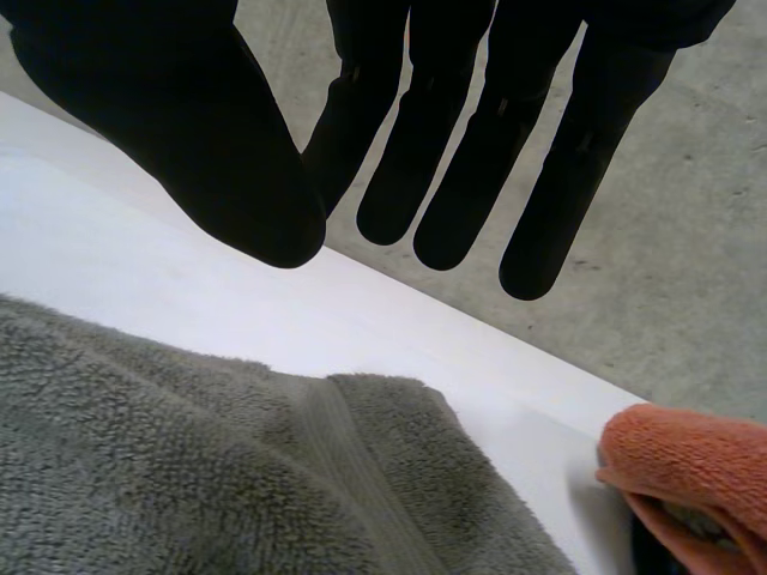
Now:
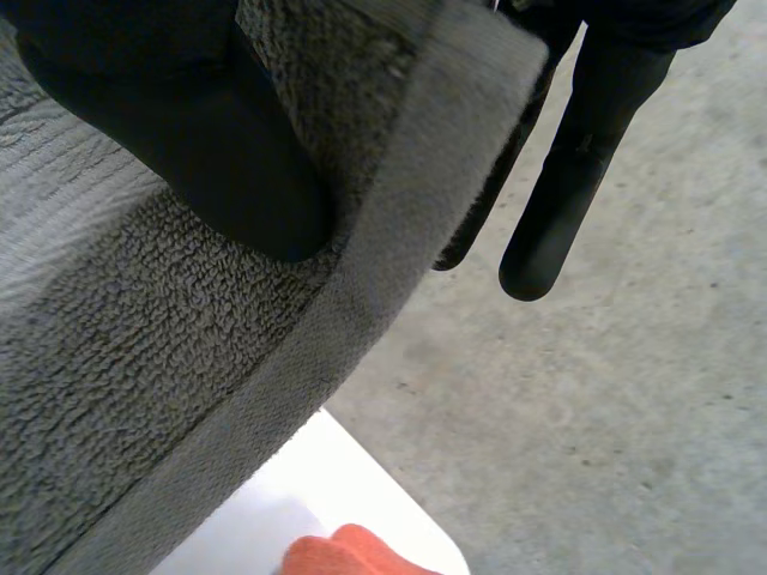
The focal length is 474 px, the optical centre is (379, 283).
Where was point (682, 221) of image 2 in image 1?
out of view
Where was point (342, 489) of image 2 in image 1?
[565, 395]
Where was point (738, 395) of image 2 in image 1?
out of view
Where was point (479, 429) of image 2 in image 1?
[697, 280]
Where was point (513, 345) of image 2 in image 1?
[709, 159]
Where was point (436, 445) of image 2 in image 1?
[645, 319]
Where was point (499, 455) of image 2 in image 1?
[733, 304]
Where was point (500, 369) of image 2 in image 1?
[700, 196]
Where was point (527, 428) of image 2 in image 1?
[762, 256]
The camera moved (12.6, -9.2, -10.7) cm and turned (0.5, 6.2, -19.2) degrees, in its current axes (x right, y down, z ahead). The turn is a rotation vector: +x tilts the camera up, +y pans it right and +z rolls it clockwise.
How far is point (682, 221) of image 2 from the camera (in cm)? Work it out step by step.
Same point in image 1: out of view, so can't triangulate
Depth: about 54.8 cm
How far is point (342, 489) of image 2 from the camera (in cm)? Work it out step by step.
Same point in image 1: (565, 395)
Lens distortion: small
Corrected for the turn = (565, 395) rotated by (-0.5, -6.2, 19.2) degrees = (464, 441)
Disparity in x = 464 - 342 = 122 px
Pixels from centre = 464 - 379 = 85 px
Depth = (focal length * move right - pixels from centre * move ahead) / disparity = (474 * 12.6 - 85 * (-10.7)) / 122 = (5972.4 - (-909.5)) / 122 = 6881.9 / 122 = 56.4 cm
